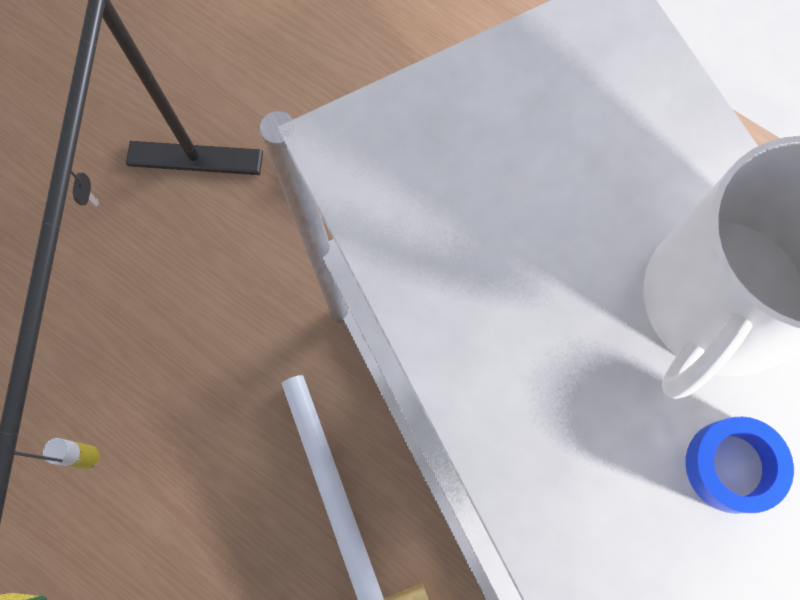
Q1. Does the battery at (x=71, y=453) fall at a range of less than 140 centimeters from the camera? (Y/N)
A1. Y

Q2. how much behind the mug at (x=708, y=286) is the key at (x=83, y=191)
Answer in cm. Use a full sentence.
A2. Seen from the camera, the key at (x=83, y=191) lies further off than the mug at (x=708, y=286) by about 29.9 centimeters.

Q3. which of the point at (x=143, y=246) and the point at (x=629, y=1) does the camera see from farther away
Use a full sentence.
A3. Comparing the point at (x=143, y=246) with the point at (x=629, y=1), the object at greater depth is the point at (x=143, y=246).

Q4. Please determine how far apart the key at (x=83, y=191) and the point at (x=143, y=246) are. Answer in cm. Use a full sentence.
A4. The vector from the key at (x=83, y=191) to the point at (x=143, y=246) has a length of 28.0 centimeters.

